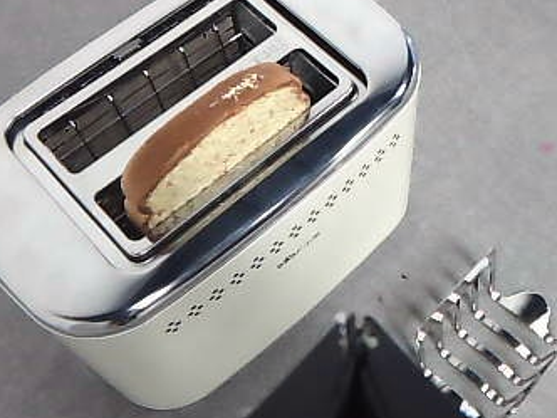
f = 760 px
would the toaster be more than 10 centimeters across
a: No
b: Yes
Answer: b: Yes
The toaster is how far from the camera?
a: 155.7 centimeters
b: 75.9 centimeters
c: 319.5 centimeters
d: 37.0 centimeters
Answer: d: 37.0 centimeters
